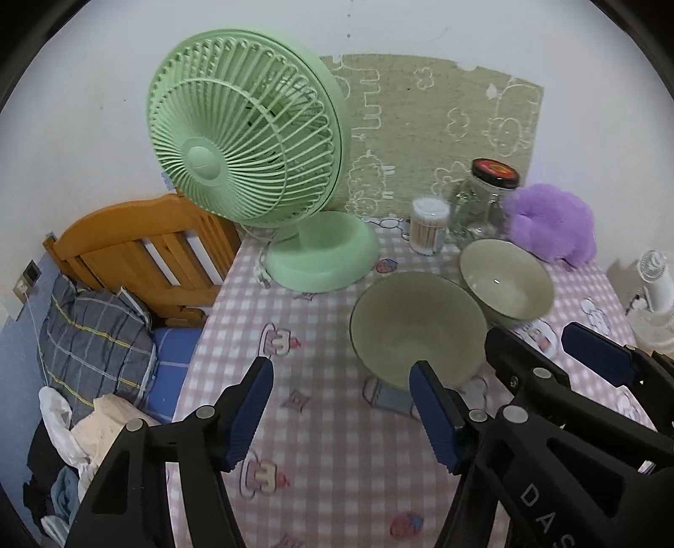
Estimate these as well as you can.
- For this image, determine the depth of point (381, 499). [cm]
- approximately 18.0cm
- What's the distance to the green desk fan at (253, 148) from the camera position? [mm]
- approximately 156mm
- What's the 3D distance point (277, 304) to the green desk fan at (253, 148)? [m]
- approximately 0.218m
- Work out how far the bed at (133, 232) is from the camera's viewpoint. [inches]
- approximately 18.3in
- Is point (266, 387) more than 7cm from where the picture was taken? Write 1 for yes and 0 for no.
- 1
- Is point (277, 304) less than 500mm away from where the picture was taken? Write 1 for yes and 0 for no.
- 1
